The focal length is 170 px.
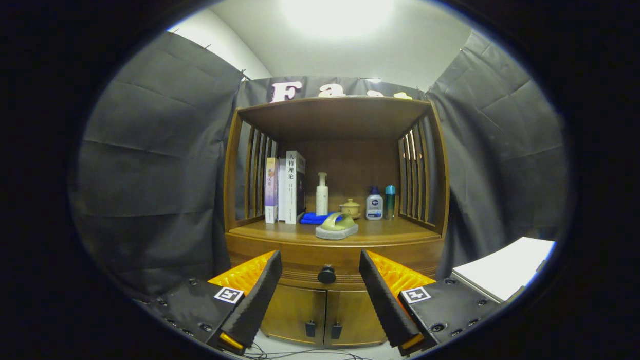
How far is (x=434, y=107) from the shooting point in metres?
0.313

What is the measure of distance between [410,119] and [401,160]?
0.230 meters

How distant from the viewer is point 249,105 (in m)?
1.206

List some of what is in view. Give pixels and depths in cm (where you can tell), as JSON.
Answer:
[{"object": "white board", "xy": [505, 267]}, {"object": "wooden cabinet", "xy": [335, 252], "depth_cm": 31.0}, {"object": "blue cloth", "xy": [314, 217], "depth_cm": 51.2}, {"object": "round dark knob", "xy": [326, 274], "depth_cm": 26.9}, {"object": "countertop", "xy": [392, 229], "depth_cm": 41.3}, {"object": "white pump bottle", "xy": [322, 194], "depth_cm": 57.8}]

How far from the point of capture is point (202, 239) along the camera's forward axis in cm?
70.7

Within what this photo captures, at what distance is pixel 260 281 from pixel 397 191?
2.163 ft

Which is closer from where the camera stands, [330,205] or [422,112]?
[422,112]

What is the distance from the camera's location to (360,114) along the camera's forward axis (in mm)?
444

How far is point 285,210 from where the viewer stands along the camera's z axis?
52.0 centimetres

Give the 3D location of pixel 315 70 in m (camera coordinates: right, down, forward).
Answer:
(-0.077, -1.960, 2.080)

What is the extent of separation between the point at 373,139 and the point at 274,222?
1.732 feet

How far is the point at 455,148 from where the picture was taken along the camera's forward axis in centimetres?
93.4

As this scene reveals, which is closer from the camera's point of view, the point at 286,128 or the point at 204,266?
the point at 286,128

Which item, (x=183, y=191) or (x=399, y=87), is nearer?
(x=183, y=191)

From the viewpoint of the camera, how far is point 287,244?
0.325 m

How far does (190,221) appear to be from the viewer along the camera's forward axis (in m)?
0.679

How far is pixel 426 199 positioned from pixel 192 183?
1.056 metres

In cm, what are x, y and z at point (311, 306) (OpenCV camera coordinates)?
(-2.3, 35.1, 29.7)
